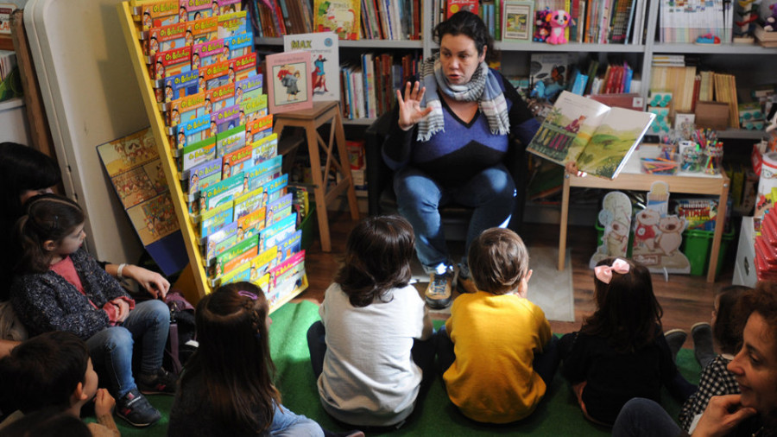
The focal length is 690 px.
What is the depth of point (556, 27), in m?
3.273
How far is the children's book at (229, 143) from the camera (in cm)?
260.7
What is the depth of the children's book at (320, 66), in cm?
331.8
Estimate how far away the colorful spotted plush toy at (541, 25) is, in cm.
331.1
